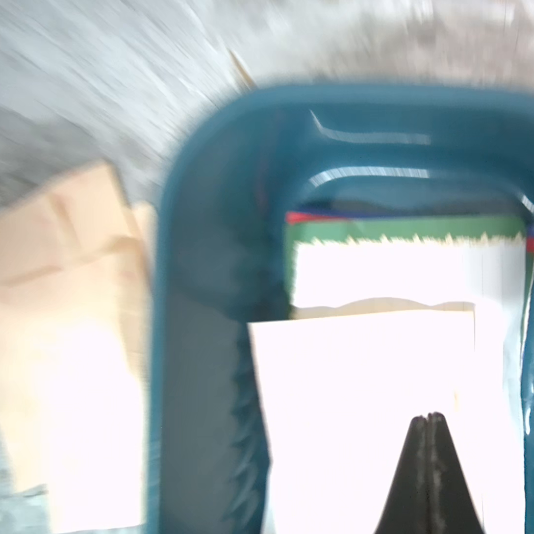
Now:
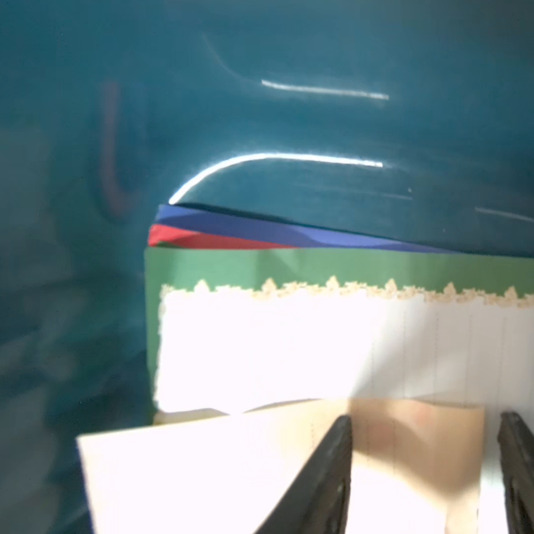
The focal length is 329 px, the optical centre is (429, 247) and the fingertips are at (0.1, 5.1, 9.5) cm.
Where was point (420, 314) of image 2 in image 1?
[433, 252]
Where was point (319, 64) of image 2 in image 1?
[375, 127]
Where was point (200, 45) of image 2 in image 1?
[318, 124]
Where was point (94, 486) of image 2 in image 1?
[257, 351]
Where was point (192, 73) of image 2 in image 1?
[312, 137]
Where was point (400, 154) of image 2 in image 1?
[416, 164]
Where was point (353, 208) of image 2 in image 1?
[393, 194]
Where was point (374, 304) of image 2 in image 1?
[408, 247]
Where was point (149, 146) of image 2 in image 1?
[287, 174]
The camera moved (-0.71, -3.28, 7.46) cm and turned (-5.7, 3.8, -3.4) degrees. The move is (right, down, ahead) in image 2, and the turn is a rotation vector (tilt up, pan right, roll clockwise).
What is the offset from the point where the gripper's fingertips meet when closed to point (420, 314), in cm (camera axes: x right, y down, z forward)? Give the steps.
Same point in image 1: (433, 252)
Lens distortion: small
Without the rotation = (433, 252) rotated by (5.7, -3.8, 3.4) degrees = (412, 219)
Disparity in y = 219 − 314 = -95 px
Pixels from centre = 219 − 247 = -28 px
Depth = (focal length × move down − pixels from centre × move ahead) / disparity = (329 × (-3.28) − (-28) × 7.46) / (-95) = (-1079.12 − (-208.88)) / (-95) = -870.24 / (-95) = 9.2 cm
Right of the camera ≈ -0.3 cm
Down from the camera ≈ 1.7 cm
Offset = (right, down, depth) − fingertips = (-0.3, 1.7, 9.2) − (0.1, 5.1, 9.5) = (-0.4, -3.4, -0.3) cm
Would closing now pinch that exact spot? no
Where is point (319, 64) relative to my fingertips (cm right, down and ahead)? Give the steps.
Same point in image 1: (375, 127)
Lens distortion: small
Without the rotation = (375, 127) rotated by (5.7, -3.8, 3.4) degrees = (358, 83)
Disparity in x = 358 − 319 = 39 px
Pixels from centre = 358 − 429 = -71 px
Depth = (focal length × move right − pixels from centre × move ahead) / disparity = (329 × (-0.71) − (-71) × 7.46) / 39 = (-233.59 − (-529.66)) / 39 = 296.07 / 39 = 7.6 cm
Right of the camera ≈ -2.5 cm
Down from the camera ≈ -3.9 cm
Offset = (right, down, depth) − fingertips = (-2.5, -3.9, 7.6) − (0.1, 5.1, 9.5) = (-2.6, -9.0, -1.9) cm
Would closing now pinch that exact spot? no
